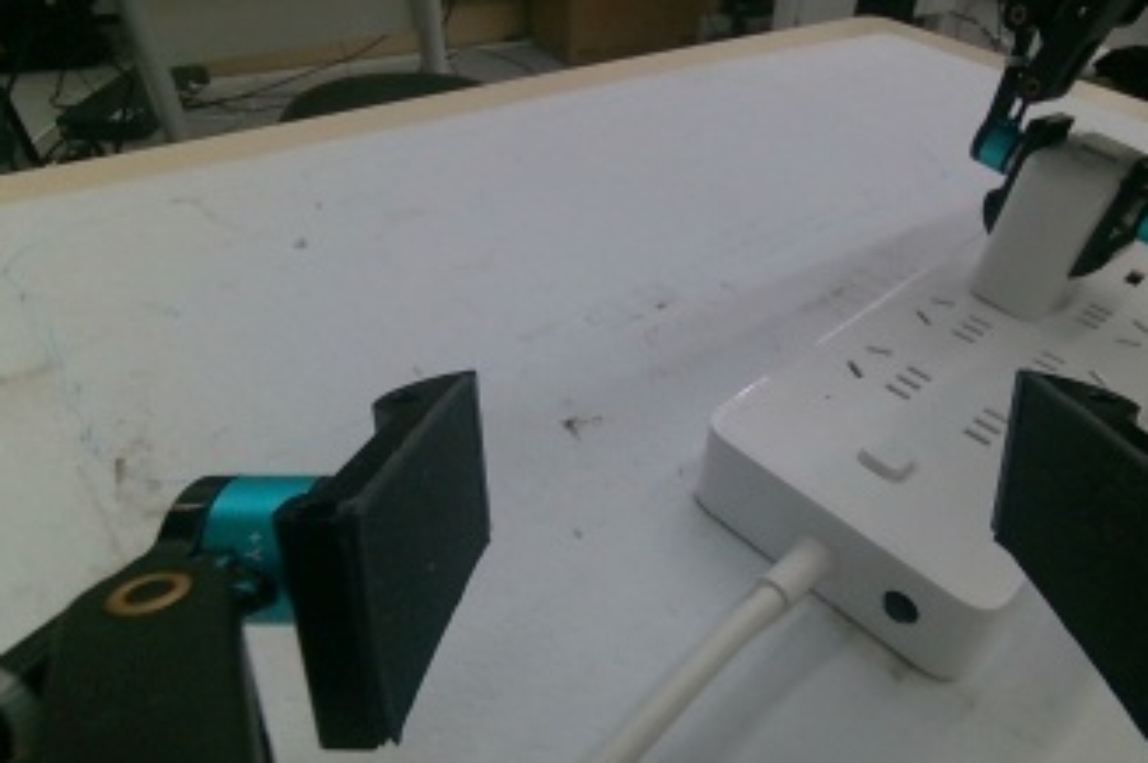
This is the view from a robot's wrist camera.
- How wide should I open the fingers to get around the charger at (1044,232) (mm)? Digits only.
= 27
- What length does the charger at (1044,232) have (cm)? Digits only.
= 6.1
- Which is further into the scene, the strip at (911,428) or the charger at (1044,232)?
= charger
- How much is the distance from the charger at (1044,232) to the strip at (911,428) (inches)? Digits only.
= 3.5
